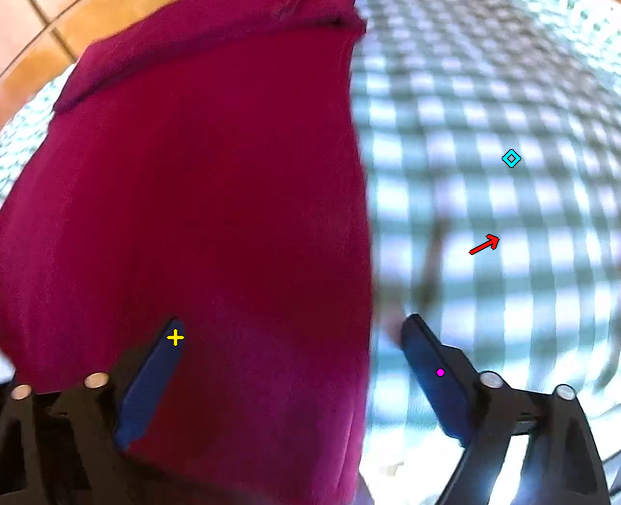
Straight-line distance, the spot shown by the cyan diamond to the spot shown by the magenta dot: 127 millimeters.
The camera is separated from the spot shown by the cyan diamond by 136 millimeters.
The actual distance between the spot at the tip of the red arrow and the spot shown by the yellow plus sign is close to 147 millimeters.
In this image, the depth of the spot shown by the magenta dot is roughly 83 millimeters.
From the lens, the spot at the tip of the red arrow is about 123 millimeters away.
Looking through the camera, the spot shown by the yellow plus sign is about 104 millimeters away.
